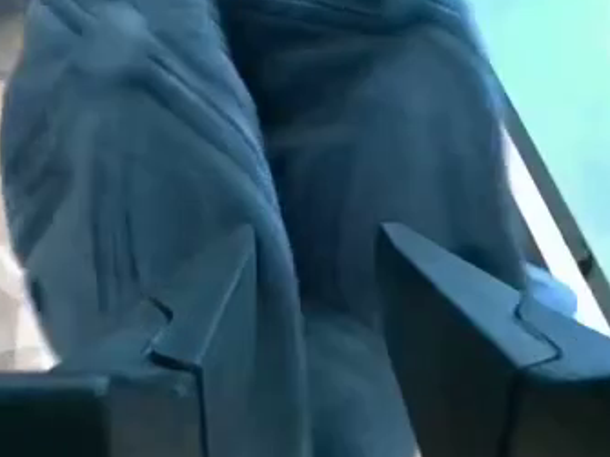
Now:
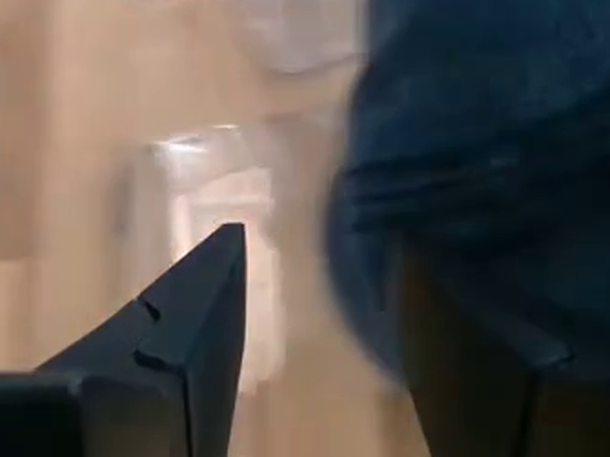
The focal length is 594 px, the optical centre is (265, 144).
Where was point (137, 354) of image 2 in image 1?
on the gripper
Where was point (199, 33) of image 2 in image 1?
hidden
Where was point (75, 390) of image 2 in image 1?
on the gripper
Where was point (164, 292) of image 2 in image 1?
on the gripper
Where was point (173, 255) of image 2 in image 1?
out of view
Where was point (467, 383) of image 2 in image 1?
on the gripper
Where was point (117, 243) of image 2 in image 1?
out of view
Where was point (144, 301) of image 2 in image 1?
on the gripper
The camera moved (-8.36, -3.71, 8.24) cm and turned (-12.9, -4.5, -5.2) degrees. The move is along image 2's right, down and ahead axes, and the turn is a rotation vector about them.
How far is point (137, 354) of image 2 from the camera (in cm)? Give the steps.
Match in image 1: it moves with the camera, so can't triangulate
Estimated depth ≈ 6.0 cm
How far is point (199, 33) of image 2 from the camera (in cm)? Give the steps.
Match in image 1: hidden, so can't triangulate
Estimated depth ≈ 29.7 cm
